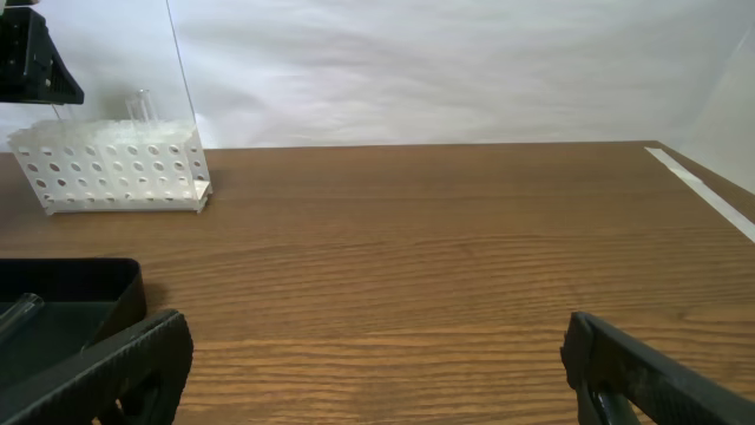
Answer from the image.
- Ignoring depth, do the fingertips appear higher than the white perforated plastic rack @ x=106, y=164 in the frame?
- No.
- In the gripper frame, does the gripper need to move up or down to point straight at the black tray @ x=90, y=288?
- Shift down.
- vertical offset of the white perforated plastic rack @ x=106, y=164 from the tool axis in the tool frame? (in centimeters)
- Move 7.7 cm down.
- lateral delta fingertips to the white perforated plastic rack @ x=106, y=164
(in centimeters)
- Best guess: 30.3 cm to the left.
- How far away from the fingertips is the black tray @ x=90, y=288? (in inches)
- 13.4 in.
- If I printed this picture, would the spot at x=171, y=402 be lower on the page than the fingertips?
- Yes.
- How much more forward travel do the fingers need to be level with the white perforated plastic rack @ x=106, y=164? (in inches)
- Approx. 12.6 in.
